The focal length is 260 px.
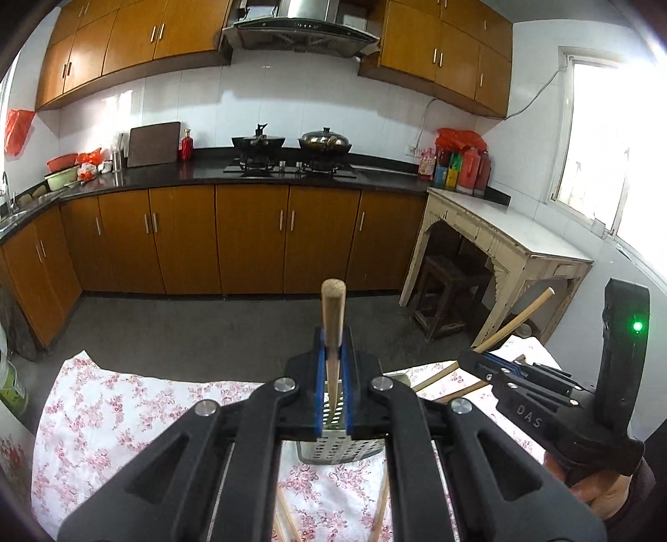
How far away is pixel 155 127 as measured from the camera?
4.003 feet

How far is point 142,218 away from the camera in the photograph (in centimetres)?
107.1

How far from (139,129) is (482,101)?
240.6cm

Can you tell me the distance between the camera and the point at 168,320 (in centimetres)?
124.7

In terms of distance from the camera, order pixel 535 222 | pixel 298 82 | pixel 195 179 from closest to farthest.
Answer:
pixel 195 179 → pixel 535 222 → pixel 298 82

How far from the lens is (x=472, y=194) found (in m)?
1.684

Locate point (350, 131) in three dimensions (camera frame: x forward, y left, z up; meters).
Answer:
(1.620, -0.126, 0.992)

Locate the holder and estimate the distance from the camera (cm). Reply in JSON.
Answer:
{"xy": [340, 448], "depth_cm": 25.4}

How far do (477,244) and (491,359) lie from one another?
0.964 meters

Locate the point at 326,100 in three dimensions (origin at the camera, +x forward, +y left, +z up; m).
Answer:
(1.462, 0.041, 1.170)

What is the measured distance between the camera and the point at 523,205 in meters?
1.390

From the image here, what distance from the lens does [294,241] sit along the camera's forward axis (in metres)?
1.374

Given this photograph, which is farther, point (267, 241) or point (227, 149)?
point (227, 149)

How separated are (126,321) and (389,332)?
1.592 meters

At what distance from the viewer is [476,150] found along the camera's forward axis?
1.486 meters

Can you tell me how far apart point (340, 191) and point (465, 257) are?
85.2 cm

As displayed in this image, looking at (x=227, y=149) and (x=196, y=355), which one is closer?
(x=196, y=355)

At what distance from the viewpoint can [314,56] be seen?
4.157ft
